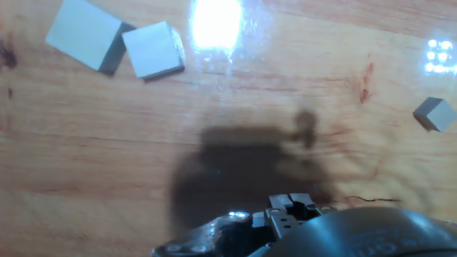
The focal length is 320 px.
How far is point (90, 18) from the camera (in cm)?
33.4
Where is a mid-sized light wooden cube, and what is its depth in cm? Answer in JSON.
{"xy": [153, 42], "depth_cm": 35.1}
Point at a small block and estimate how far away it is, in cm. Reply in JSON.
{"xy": [435, 114], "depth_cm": 39.7}
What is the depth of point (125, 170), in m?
0.42
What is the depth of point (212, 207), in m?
0.44
